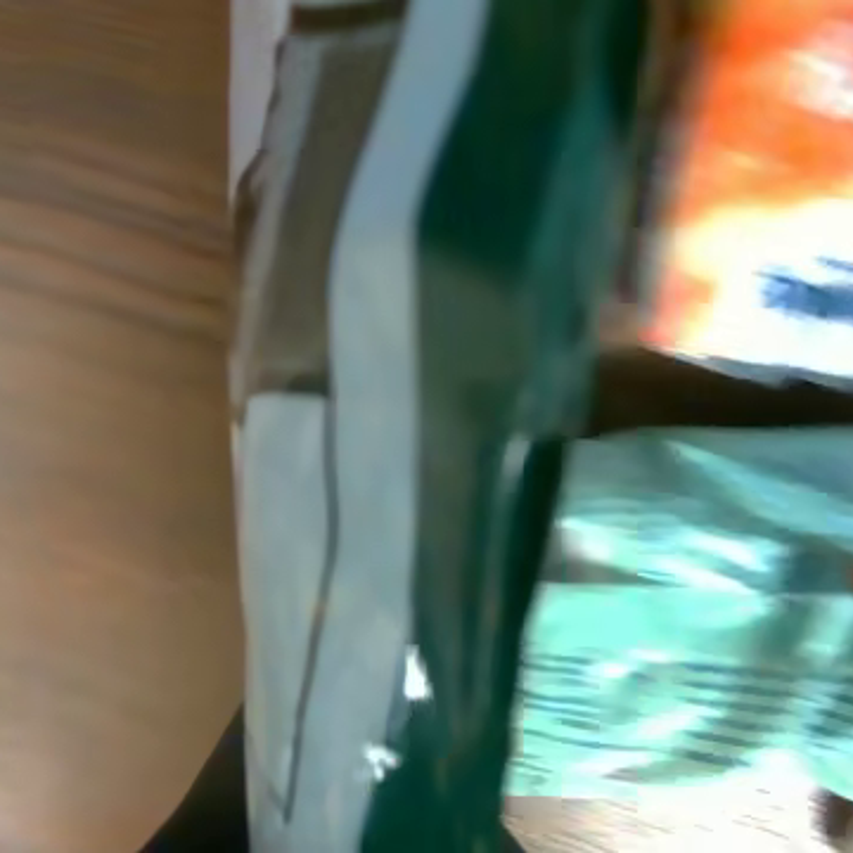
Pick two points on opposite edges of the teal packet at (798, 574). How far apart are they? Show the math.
Physical size ~ 5.8 cm
Endpoints: (798, 430), (798, 778)
Size in the image = 778 - 430 = 348 px
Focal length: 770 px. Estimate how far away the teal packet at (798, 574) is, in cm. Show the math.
Distance from the camera = focal length * physical size / size in the image = 770 * 5.8 / 348 = 12.8 cm
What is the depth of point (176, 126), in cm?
16.4
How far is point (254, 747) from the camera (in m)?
0.07
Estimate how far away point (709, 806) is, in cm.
17.3
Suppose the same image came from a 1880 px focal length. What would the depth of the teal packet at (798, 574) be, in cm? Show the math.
Distance from the camera = focal length * physical size / size in the image = 1880 * 5.8 / 348 = 31.3 cm
